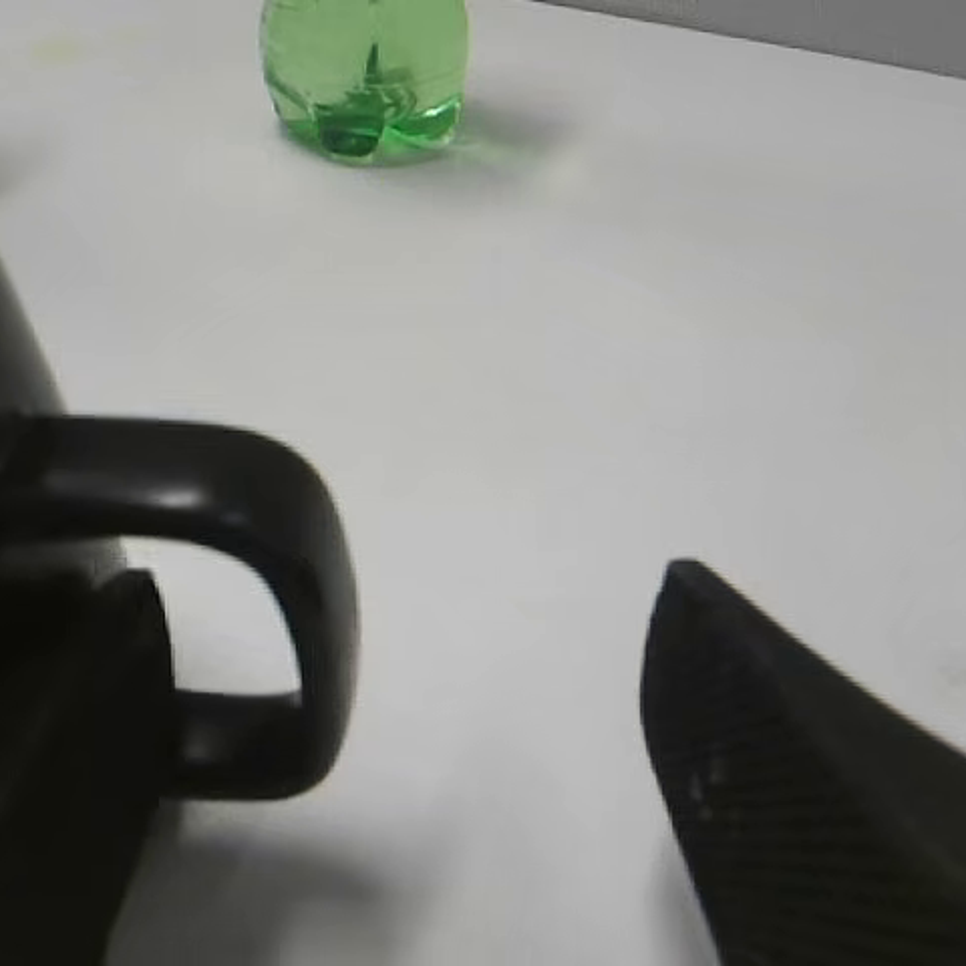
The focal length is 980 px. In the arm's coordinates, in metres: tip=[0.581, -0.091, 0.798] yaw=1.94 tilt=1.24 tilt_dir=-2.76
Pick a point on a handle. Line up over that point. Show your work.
Handle: pixel (278, 546)
Where the gripper would land: (411, 791)
Offset right in the picture ~ -0.013 m
Offset up in the picture ~ -0.009 m (as if seen from straight overhead; perspective puts the point's pixel above the landing spot)
Picture right, in the arm's axes = (cos(yaw), sin(yaw)) = (cos(1.94), sin(1.94)) = (-0.361, 0.933)
Picture up, in the arm's axes = (-sin(yaw), cos(yaw)) = (-0.933, -0.361)
Move = offset right * picture right + offset up * picture up = -0.013 * (-0.361, 0.933) + (-0.009) * (-0.933, -0.361) = (0.013, -0.009) m
New position = tip + move = (0.581, -0.091) + (0.013, -0.009) = (0.594, -0.100) m
Length of the move = sqrt(0.013**2 + (-0.009)**2) = 0.016 m
Lined up to begin with (within 0.02 m)? 0.016 < 0.02, so yes
